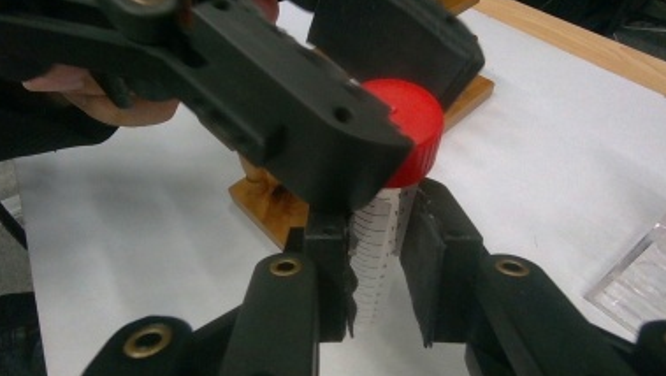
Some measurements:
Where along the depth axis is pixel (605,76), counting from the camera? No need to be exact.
14 inches
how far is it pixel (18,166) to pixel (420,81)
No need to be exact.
15 inches
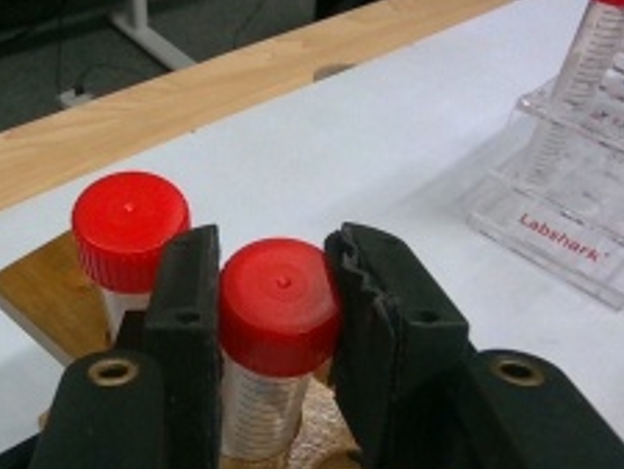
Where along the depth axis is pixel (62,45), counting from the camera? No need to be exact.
67 inches
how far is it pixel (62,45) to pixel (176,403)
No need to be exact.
73 inches
